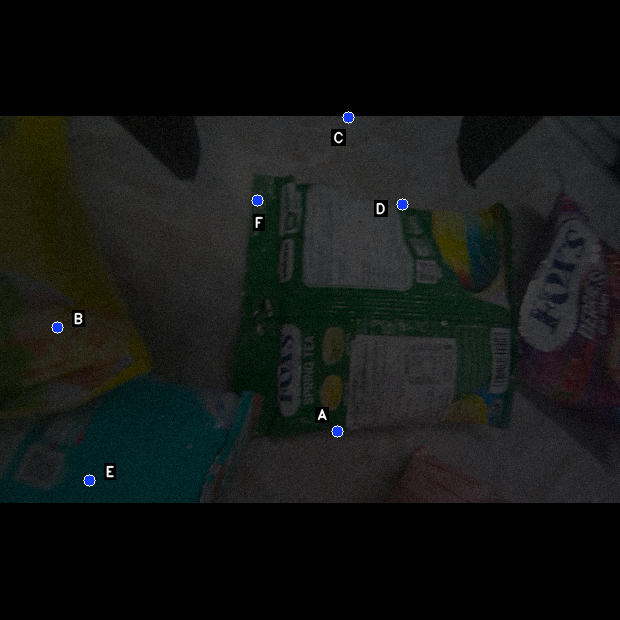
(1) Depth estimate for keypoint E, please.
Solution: about 10.9 cm
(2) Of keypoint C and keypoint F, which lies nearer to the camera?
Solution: keypoint F
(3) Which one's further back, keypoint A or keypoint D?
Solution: keypoint D
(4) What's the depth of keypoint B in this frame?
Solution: about 9.8 cm
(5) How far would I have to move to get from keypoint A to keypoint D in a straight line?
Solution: about 14.4 cm
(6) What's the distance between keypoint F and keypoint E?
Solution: about 14.2 cm
